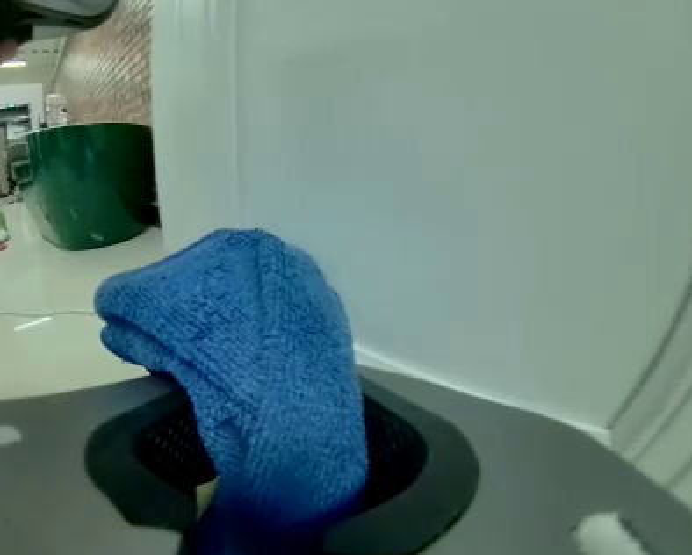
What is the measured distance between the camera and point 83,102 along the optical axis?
4.667 feet

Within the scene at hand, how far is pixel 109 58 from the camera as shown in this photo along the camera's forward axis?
963 millimetres

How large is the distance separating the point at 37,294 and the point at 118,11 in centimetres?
185.1

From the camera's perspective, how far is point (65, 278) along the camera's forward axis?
59.0cm

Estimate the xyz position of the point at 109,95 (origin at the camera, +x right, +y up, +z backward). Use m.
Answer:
(-1.617, 1.263, -1.115)

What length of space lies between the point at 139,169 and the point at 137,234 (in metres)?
0.330

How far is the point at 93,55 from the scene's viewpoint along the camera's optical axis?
3.497 feet

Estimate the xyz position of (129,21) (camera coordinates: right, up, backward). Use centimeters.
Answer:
(-116.3, 145.1, -75.0)

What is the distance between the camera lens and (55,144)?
0.532 metres

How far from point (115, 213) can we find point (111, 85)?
120.8cm

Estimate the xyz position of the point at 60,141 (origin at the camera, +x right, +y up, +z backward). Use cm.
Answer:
(-103.4, 47.9, -53.8)

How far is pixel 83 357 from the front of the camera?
14.44 inches

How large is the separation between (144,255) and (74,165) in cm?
47.6

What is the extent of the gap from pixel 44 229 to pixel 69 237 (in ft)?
0.880

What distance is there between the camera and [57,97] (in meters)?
1.630

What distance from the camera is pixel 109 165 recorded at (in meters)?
0.731

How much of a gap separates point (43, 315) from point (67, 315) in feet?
0.279

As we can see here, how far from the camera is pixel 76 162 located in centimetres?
62.0
